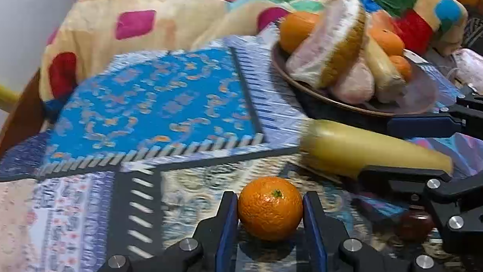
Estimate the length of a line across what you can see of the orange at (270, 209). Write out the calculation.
Actual size ≈ 3.3 cm
Opposite edges: (270, 176), (270, 242)
Size in pixels = 242 − 176 = 66 px
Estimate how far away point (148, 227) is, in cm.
12.5
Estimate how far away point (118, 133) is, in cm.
17.8
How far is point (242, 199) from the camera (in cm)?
11.4
